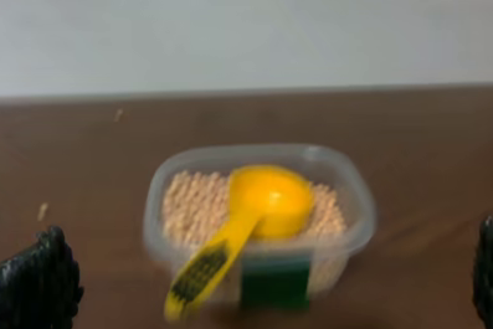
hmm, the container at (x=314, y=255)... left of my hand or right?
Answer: right
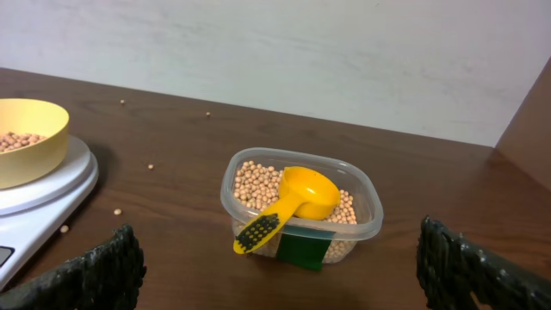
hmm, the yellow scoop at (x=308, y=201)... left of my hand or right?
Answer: right
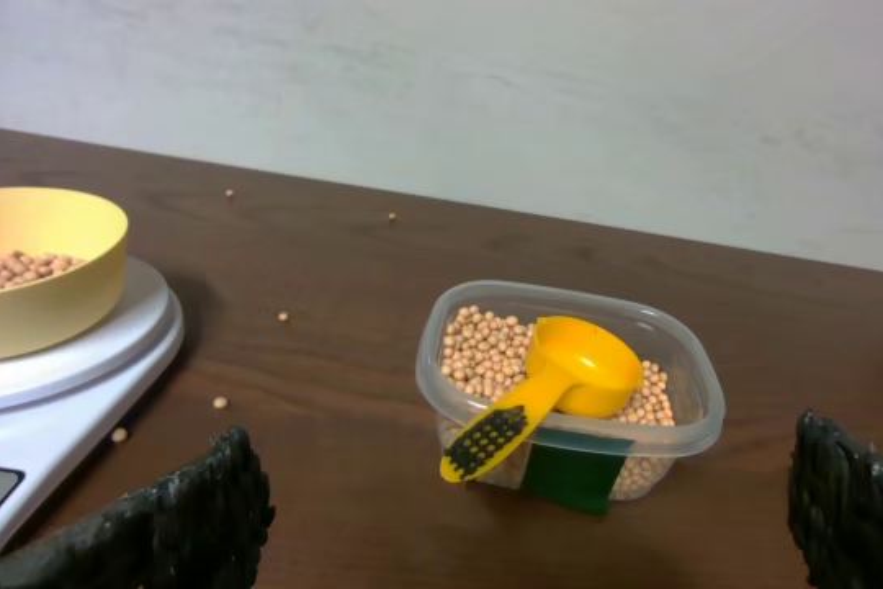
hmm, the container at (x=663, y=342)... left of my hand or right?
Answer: right
